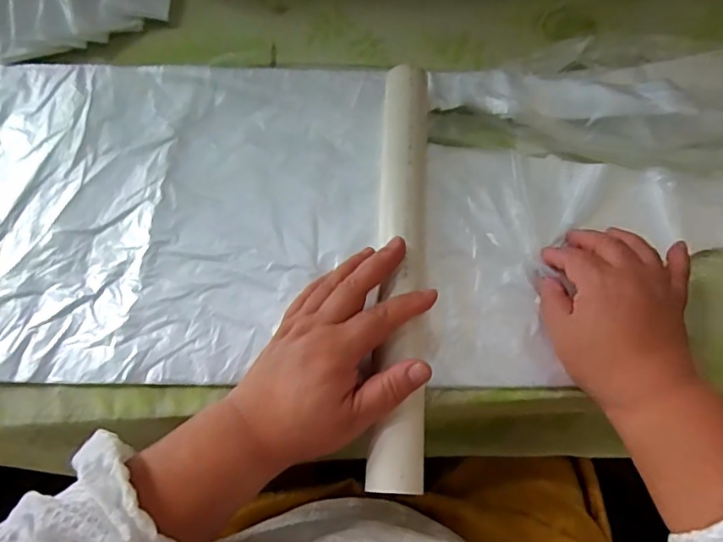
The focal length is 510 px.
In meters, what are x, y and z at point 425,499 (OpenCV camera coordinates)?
(0.058, 0.205, 0.462)

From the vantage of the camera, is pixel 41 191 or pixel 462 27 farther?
pixel 462 27

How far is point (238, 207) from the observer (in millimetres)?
457

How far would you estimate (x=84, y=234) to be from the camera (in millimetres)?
449

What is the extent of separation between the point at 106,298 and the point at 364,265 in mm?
219

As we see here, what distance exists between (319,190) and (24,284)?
25.8 centimetres

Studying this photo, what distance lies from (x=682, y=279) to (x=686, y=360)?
80mm

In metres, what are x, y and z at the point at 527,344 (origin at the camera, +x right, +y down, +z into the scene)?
(0.130, 0.058, 0.403)

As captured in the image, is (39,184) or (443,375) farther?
(39,184)

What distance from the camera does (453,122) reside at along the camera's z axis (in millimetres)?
491

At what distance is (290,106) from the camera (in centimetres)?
50.3

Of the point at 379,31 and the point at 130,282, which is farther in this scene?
the point at 379,31

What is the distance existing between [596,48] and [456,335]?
1.070 feet

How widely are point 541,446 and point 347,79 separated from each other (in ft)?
1.328

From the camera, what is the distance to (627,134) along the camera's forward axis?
1.543ft

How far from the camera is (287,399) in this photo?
332 millimetres

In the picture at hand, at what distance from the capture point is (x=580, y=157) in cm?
47.0

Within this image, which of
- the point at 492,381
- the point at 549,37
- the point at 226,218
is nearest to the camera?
the point at 492,381

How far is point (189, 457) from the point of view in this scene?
31.5 cm

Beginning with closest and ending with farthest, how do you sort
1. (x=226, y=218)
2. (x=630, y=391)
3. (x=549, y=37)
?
(x=630, y=391)
(x=226, y=218)
(x=549, y=37)

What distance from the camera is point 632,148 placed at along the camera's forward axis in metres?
0.466

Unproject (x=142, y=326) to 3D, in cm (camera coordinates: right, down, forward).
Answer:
(-17.7, 4.5, 41.6)

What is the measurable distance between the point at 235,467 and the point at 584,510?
1.082ft
